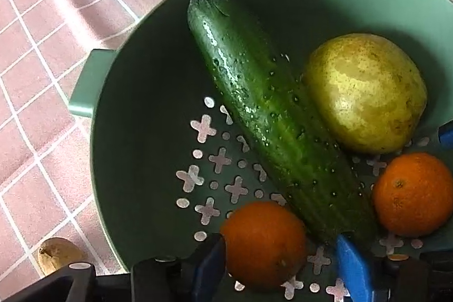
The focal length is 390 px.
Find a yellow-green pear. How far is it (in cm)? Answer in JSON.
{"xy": [365, 90], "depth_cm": 18.4}
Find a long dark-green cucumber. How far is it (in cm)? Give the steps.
Location: (278, 123)
Edge pixels: (247, 138), (310, 98)
Size in the image = √((310 - 247)² + (138 - 98)²) = 75 px
Actual size ≈ 3.6 cm
Depth = focal length × actual size / size in the image = 390 × 3.6 / 75 = 18.7 cm
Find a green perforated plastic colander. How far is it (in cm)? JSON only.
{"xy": [153, 90], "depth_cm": 18.1}
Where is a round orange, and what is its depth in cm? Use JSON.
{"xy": [265, 244], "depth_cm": 15.6}
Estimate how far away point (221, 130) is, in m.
0.235
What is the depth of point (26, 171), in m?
0.220
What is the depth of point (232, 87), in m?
0.178
